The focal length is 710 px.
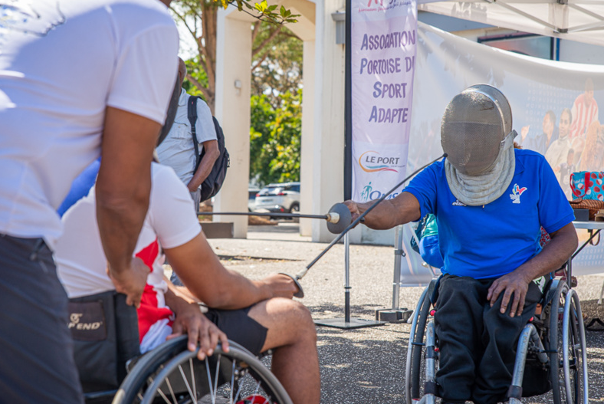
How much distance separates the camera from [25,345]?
1424 millimetres

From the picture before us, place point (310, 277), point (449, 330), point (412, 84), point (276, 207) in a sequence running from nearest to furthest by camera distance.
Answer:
point (449, 330), point (412, 84), point (310, 277), point (276, 207)

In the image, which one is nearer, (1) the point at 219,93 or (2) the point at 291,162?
(1) the point at 219,93

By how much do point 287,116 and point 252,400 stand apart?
89.9 feet

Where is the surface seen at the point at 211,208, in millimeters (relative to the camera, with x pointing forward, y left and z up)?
(18006, 2278, -174)

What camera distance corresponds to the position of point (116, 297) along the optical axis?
74.4 inches

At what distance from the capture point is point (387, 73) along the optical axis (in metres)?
6.01

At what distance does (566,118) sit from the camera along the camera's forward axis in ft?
25.8

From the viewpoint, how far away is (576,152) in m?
7.92

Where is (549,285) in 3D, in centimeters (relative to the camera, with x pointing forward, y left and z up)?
(302, -105, -36)

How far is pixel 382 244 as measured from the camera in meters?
14.6

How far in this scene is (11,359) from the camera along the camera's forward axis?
4.67 ft

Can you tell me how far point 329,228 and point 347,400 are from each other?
162cm

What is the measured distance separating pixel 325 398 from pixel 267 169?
30.6 m

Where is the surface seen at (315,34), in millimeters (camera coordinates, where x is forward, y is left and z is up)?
(15232, -288, 3583)

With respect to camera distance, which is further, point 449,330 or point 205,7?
point 205,7

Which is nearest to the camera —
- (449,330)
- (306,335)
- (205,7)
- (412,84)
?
(306,335)

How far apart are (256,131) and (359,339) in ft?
87.2

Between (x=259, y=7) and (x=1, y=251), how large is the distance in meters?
3.69

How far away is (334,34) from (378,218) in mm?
12003

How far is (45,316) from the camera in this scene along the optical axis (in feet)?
4.75

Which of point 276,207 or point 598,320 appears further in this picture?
point 276,207

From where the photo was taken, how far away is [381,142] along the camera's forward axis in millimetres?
6048
